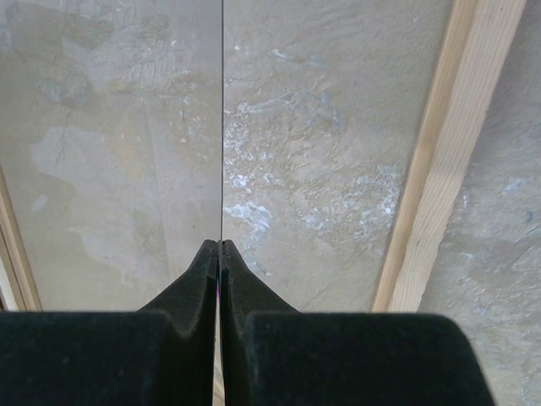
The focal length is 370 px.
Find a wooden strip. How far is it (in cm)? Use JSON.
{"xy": [485, 19], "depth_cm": 14.6}
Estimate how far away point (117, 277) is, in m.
0.30
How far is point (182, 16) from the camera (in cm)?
19.1
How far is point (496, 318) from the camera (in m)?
0.20
